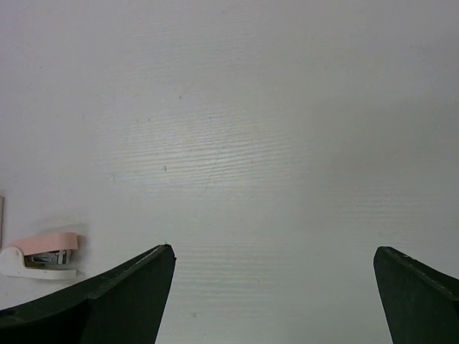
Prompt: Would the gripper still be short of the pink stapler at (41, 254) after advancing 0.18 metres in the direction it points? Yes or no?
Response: No.

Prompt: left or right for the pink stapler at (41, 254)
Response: Left.

